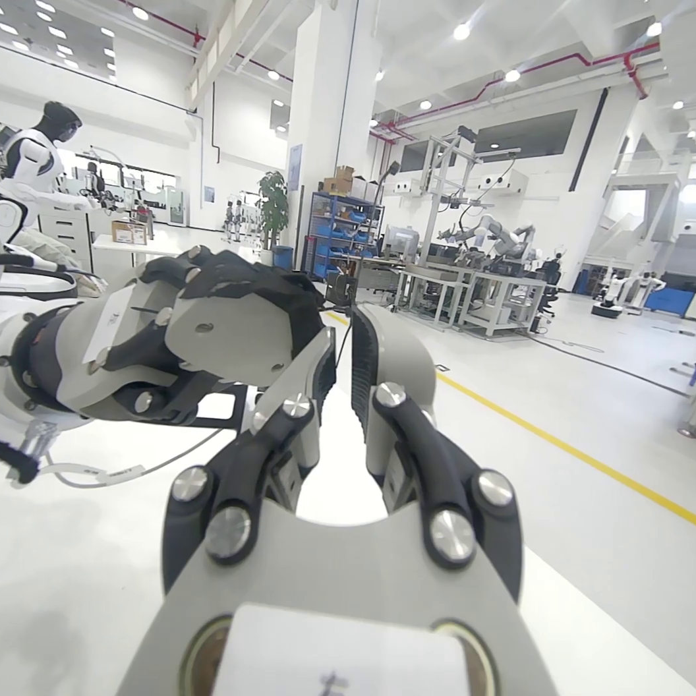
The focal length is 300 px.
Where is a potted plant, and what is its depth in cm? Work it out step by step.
Location: (272, 184)
Opposite edges: (271, 171), (274, 245)
Apparent size = √((274 − 271)² + (245 − 171)²) = 74 px
Physical size ≈ 129.3 cm
Depth = focal length × physical size ÷ apparent size = 300 × 129.3 ÷ 74 = 524.2 cm
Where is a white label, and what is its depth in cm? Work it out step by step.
Location: (278, 651)
Opposite edges: (225, 650), (462, 650)
Apparent size = 462 − 225 = 237 px
Physical size ≈ 3.4 cm
Depth = focal length × physical size ÷ apparent size = 300 × 3.4 ÷ 237 = 4.3 cm
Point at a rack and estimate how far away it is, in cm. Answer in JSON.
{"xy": [331, 228], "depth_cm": 501.5}
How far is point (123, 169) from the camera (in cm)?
534.0
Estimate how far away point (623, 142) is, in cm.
490.6
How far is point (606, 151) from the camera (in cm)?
497.0
